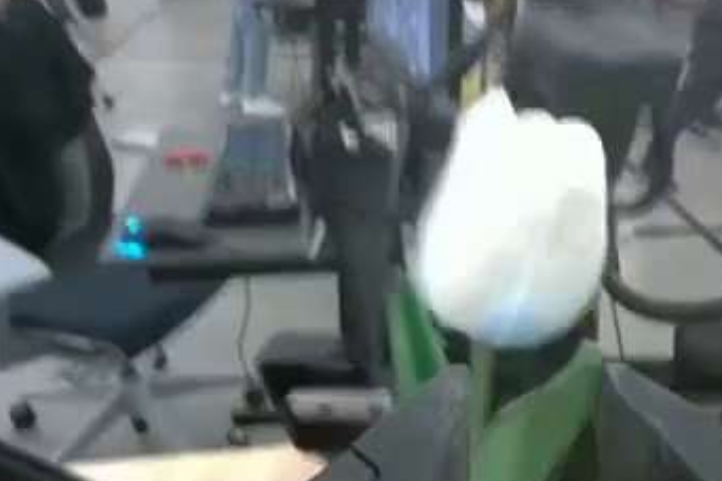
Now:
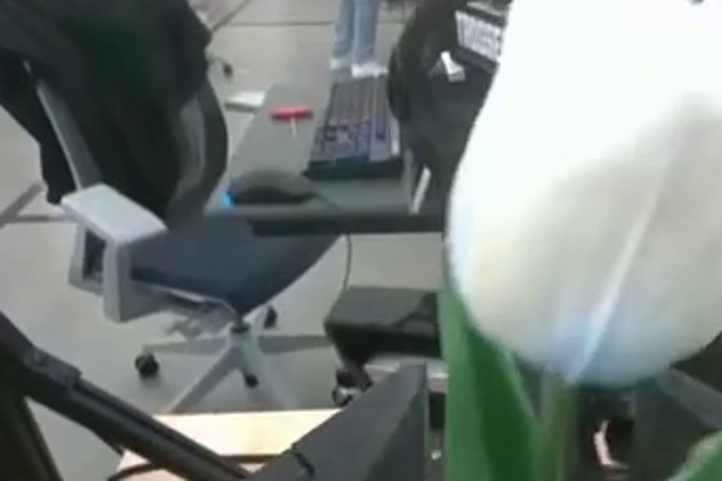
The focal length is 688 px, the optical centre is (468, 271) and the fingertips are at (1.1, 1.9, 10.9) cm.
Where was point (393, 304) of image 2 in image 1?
[315, 341]
